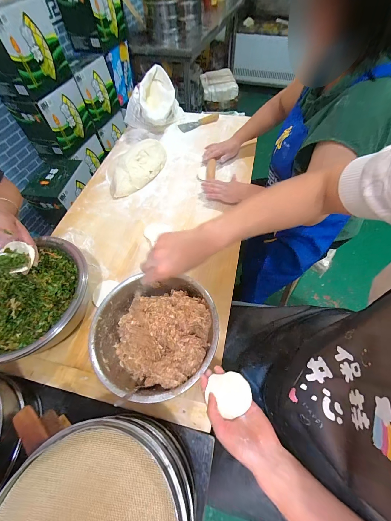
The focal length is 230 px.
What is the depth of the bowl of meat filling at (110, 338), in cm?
50.1
